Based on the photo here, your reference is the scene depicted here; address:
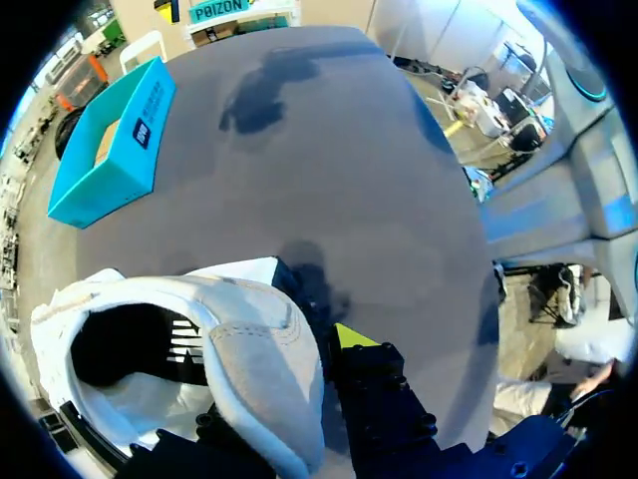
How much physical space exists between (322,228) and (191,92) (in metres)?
0.50

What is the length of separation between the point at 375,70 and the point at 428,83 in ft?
6.27

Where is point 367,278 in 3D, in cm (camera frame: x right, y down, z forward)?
(7.6, 5.2, 30.9)

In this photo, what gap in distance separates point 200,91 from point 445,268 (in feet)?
2.23

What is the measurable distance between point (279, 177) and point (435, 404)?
1.693 ft

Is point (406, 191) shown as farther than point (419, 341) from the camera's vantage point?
Yes

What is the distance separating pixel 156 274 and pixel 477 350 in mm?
626

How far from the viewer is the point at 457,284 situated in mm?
317

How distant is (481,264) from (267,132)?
19.41 inches

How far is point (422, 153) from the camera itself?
1.188 feet

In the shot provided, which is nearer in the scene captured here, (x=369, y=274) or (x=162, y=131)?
(x=369, y=274)

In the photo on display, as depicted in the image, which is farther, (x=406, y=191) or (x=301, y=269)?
(x=406, y=191)

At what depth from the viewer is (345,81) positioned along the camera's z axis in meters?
0.39

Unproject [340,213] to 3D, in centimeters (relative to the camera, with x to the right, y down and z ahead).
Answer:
(3.6, -4.9, 32.6)

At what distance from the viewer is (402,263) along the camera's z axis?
31.7 centimetres

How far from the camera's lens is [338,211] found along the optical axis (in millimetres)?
326

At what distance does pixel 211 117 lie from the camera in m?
0.35

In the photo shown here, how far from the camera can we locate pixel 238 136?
34.3 cm

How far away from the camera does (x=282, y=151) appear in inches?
13.41

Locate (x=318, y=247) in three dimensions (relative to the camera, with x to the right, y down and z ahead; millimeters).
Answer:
(2, 5, 313)

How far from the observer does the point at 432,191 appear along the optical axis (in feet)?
1.14
